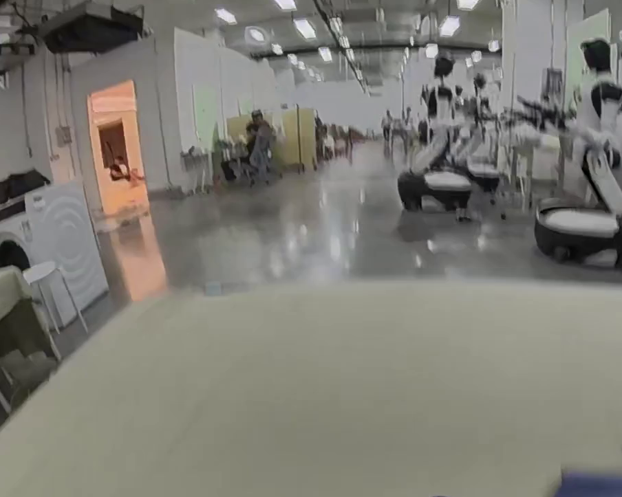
Prompt: I'm trying to figure out how much farther back the spot at pixel (119, 177) is than the spot at pixel (545, 262). Any idea? Use a full sentence.
Response: The depth gap between the spot at pixel (545, 262) and the farther spot at pixel (119, 177) is 16.5 ft.

Prompt: Determine the distance from the spot at pixel (177, 280) to the spot at pixel (545, 262). Use a full sentence.
Response: The spot at pixel (177, 280) and the spot at pixel (545, 262) are 8.3 ft apart.

Prompt: How far away from the viewer does the spot at pixel (180, 152) sit? Tell me briefly.
Response: The spot at pixel (180, 152) sits 22.4 ft from the camera.

Prompt: Find the real distance, not the image one, between the spot at pixel (510, 49) and the spot at pixel (432, 100). Use a full sentence.
Response: As the crow flies, the spot at pixel (510, 49) to the spot at pixel (432, 100) is 9.3 ft.

Prompt: How far is the spot at pixel (199, 435) from me, looking through this camera? Use a full sentence.
Response: The spot at pixel (199, 435) has a depth from the camera of 1.7 ft.

Prompt: What's the depth of the spot at pixel (432, 100) in this frame? Use a full sentence.
Response: From where the picture was taken, the spot at pixel (432, 100) is about 11.4 ft away.

Prompt: Which is the far one, the spot at pixel (510, 49) or the spot at pixel (177, 280)? Use a full sentence.
Response: In terms of distance to the camera, between the spot at pixel (510, 49) and the spot at pixel (177, 280) the larger belongs to the spot at pixel (510, 49).

